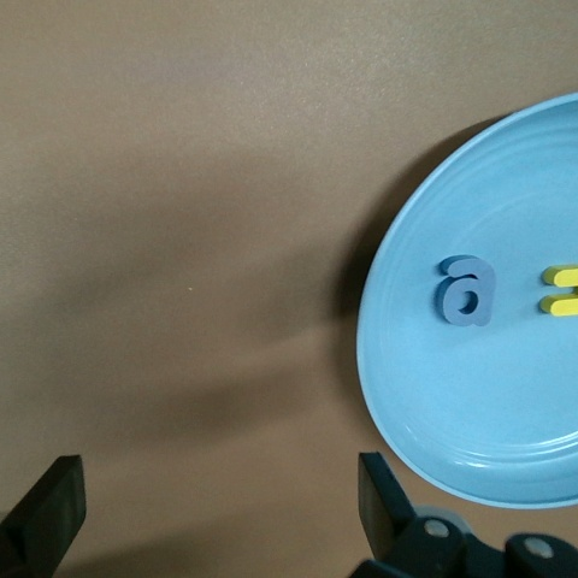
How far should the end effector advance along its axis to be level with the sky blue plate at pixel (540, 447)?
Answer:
About 74 mm, forward only.
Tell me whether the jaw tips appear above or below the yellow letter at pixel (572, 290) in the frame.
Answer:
In the frame, the jaw tips are below the yellow letter at pixel (572, 290).
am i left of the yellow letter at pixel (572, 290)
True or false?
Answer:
true
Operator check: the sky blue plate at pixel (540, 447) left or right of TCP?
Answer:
The sky blue plate at pixel (540, 447)? right.
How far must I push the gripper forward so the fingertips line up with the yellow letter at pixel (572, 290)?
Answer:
62 mm or so.
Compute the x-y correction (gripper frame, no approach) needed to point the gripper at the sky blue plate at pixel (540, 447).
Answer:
You'd move 162 mm right and 32 mm down.
